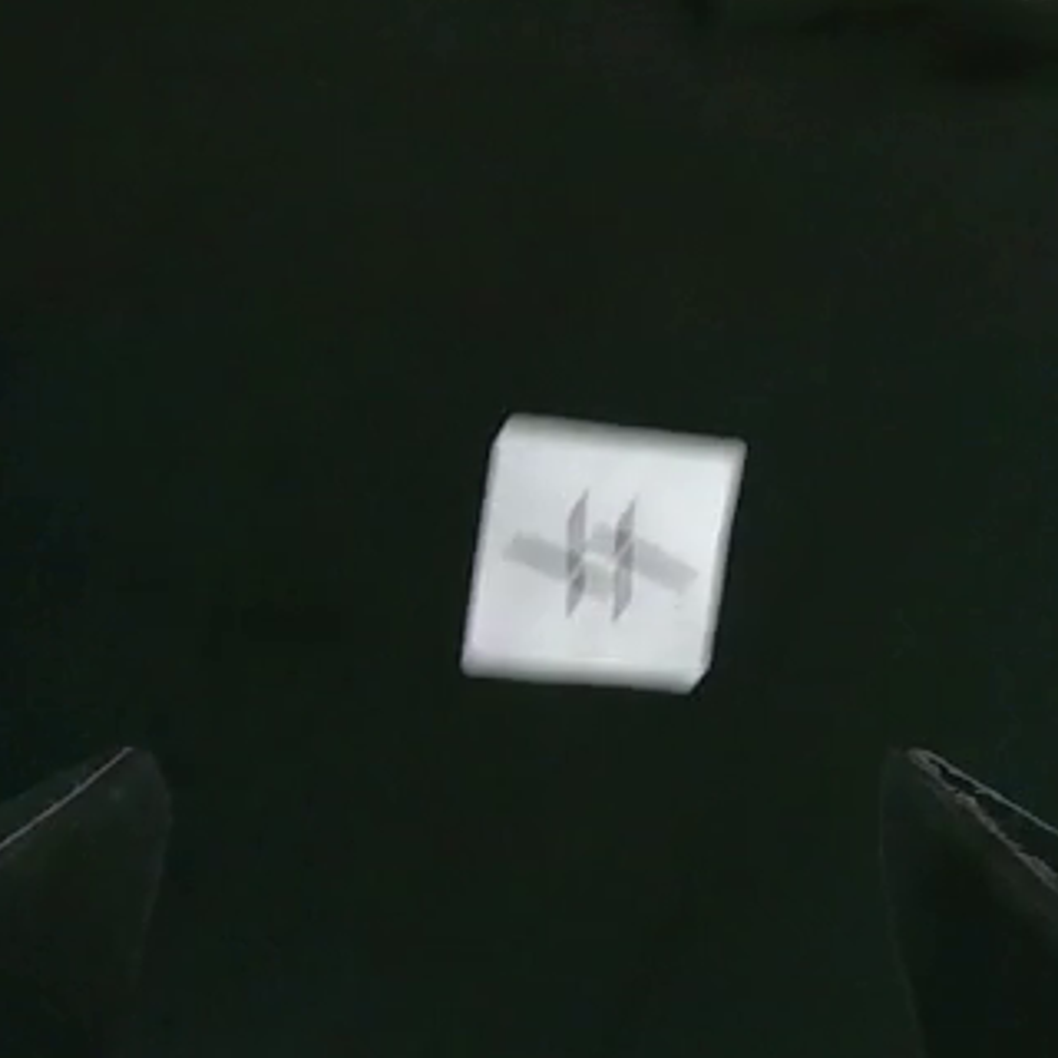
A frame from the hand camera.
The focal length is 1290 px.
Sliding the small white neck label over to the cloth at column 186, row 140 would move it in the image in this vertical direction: up.
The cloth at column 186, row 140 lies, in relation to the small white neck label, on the left side of it in the image.
